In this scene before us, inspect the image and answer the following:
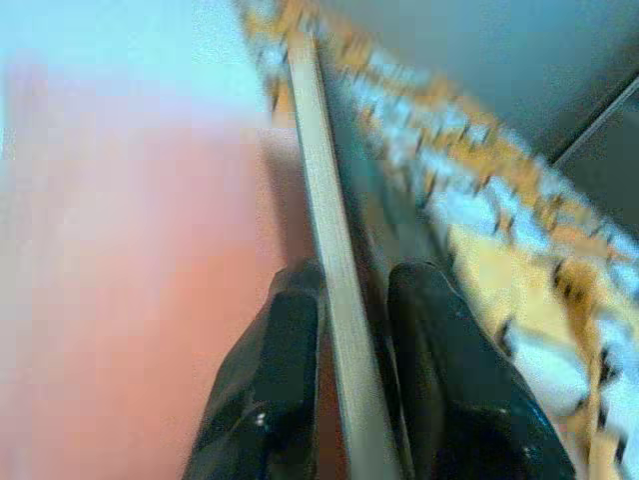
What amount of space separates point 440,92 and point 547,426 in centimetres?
112.2

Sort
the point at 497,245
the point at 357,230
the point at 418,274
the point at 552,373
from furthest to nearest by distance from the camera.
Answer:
the point at 497,245 → the point at 552,373 → the point at 357,230 → the point at 418,274

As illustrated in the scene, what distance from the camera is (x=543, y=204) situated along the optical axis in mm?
803

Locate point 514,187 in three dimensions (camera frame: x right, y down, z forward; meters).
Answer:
(0.382, -0.104, 0.791)

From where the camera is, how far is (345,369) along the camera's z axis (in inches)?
3.27

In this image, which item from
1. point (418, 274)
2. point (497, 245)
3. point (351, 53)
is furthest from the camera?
point (351, 53)

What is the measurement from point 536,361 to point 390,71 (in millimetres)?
822

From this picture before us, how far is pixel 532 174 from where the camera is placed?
914mm

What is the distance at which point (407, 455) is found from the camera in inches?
2.92

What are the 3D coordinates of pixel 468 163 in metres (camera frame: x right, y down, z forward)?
(0.286, -0.148, 0.777)

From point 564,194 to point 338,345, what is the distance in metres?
1.01

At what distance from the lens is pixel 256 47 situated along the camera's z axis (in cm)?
69.6

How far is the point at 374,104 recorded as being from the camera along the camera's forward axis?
30.71 inches

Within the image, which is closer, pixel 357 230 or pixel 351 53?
pixel 357 230

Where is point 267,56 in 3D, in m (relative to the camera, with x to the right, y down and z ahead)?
(-0.091, -0.310, 0.679)

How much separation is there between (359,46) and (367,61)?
0.09 metres

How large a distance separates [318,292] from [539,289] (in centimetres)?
44.3

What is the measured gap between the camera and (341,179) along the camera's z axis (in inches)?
4.79

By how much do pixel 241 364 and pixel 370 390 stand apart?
2.9cm

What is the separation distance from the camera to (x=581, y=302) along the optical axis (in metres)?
0.43

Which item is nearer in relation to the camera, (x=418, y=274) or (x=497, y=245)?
(x=418, y=274)

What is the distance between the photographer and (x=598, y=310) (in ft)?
1.32

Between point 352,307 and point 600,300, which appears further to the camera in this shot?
point 600,300
